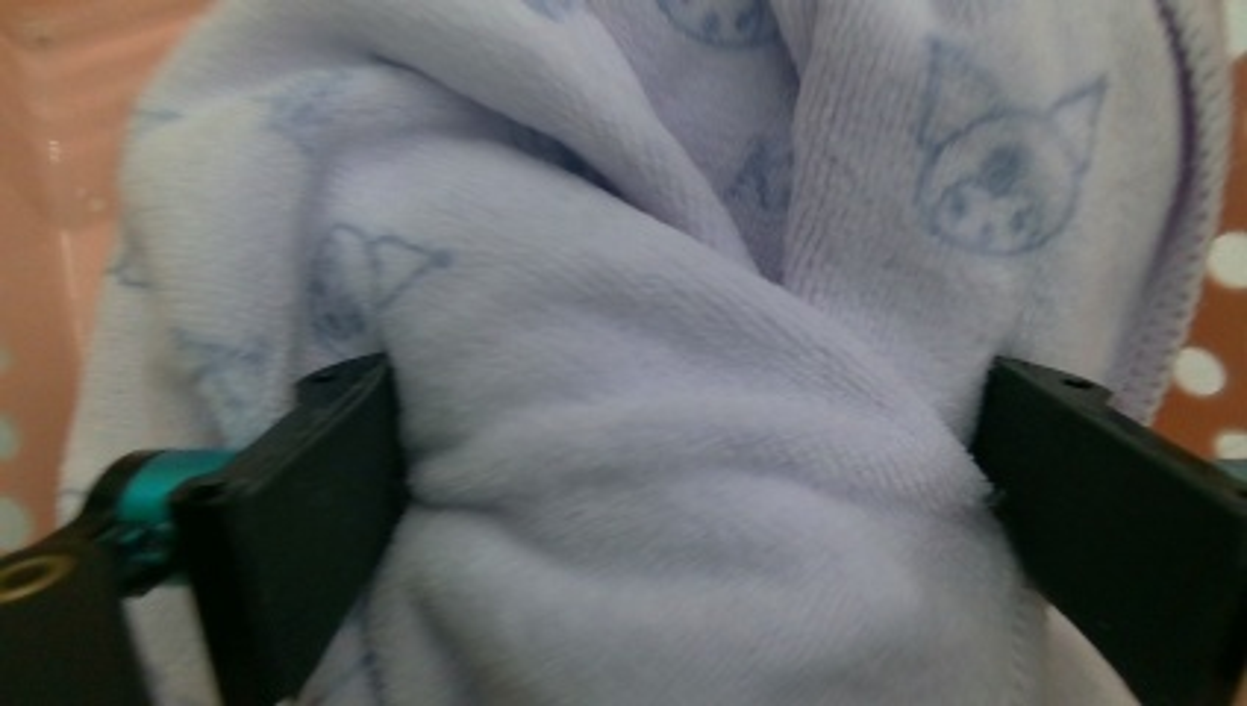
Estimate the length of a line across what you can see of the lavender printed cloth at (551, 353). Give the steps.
Actual span ≈ 16.9 cm
Endpoints: (95, 353), (1169, 353)
Span in pixels = 1169 − 95 = 1074 px
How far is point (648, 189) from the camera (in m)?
0.089
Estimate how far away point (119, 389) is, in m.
0.096
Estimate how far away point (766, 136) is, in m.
0.095
